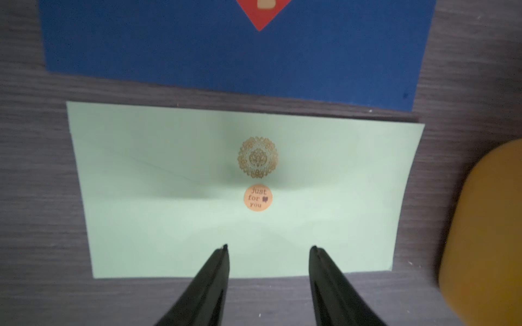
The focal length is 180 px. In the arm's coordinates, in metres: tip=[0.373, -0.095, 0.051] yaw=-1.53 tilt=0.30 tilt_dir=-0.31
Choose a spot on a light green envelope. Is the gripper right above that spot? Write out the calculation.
Light green envelope: pixel (164, 181)
Going straight down, the gripper lands at: (259, 224)
Gap right in the picture ≈ -0.062 m
Gap up in the picture ≈ 0.033 m
Picture right, in the arm's axes = (cos(yaw), sin(yaw)) = (cos(-1.53), sin(-1.53)) = (0.041, -0.999)
Picture up, in the arm's axes = (-sin(yaw), cos(yaw)) = (0.999, 0.041)
Move = gap right · picture right + gap up · picture up = -0.062 · (0.041, -0.999) + 0.033 · (0.999, 0.041) = (0.030, 0.063) m
New position = tip + move = (0.373, -0.095) + (0.030, 0.063) = (0.403, -0.032) m
Distance to move = √(0.030² + 0.063²) = 0.070 m
Lined up (within 0.02 m)? 0.070 ≥ 0.02, so no
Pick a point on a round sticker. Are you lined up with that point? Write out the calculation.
Round sticker: pixel (258, 195)
Going straight down, the gripper lands at: (259, 224)
Gap right in the picture ≈ -0.001 m
Gap up in the picture ≈ 0.021 m
Picture right, in the arm's axes = (cos(yaw), sin(yaw)) = (cos(-1.53), sin(-1.53)) = (0.041, -0.999)
Picture up, in the arm's axes = (-sin(yaw), cos(yaw)) = (0.999, 0.041)
Move = gap right · picture right + gap up · picture up = -0.001 · (0.041, -0.999) + 0.021 · (0.999, 0.041) = (0.021, 0.002) m
New position = tip + move = (0.373, -0.095) + (0.021, 0.002) = (0.394, -0.093) m
Distance to move = √(0.021² + 0.002²) = 0.021 m
Lined up (within 0.02 m)? 0.021 ≥ 0.02, so no
